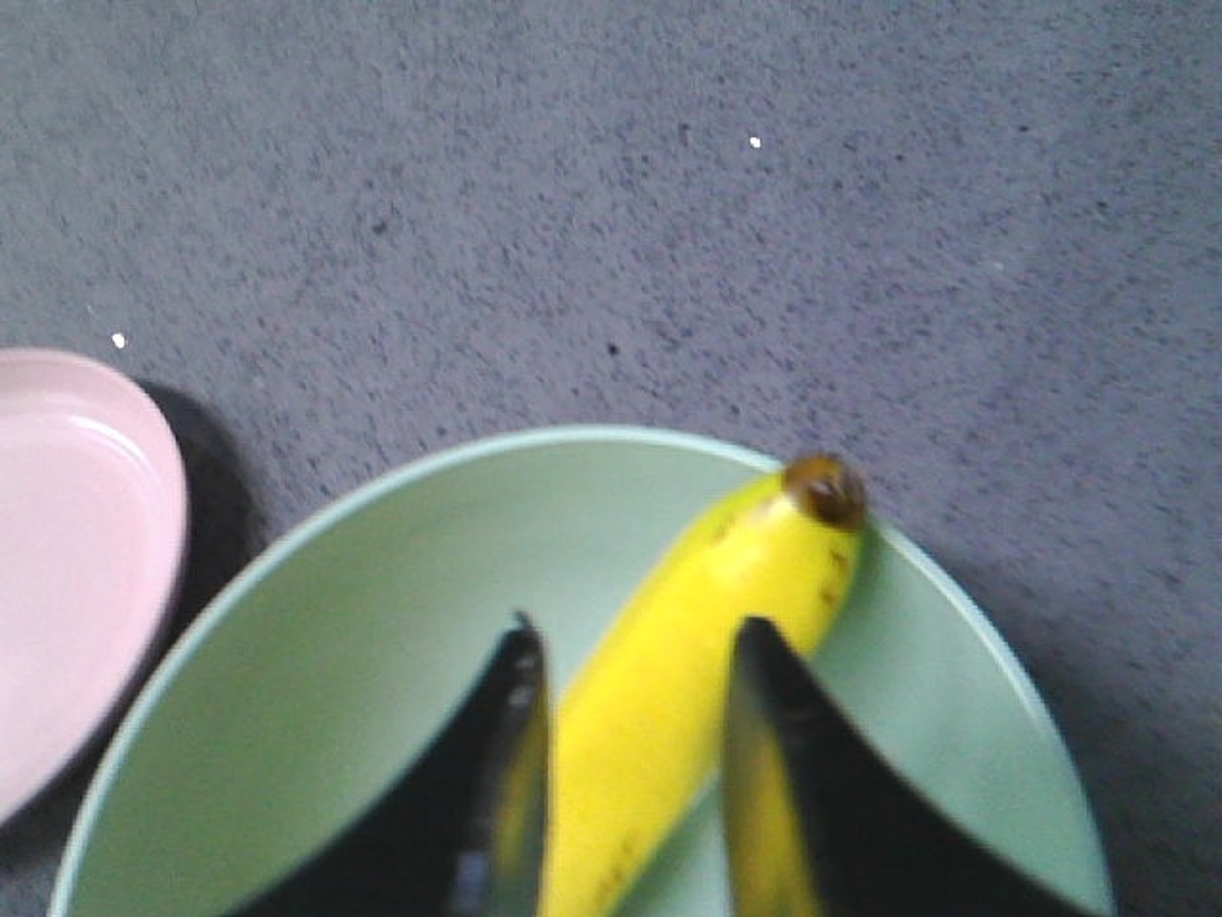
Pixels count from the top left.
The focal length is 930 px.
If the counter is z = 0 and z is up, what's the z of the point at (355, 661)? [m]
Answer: 0.055
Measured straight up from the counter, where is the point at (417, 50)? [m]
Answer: 0.000
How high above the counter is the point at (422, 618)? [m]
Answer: 0.053
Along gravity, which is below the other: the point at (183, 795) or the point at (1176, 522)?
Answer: point at (1176, 522)
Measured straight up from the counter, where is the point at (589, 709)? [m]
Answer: 0.072
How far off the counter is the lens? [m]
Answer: 0.279
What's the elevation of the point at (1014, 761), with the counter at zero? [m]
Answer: 0.087
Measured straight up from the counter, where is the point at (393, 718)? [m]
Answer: 0.036
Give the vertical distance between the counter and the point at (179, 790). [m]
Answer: 0.075
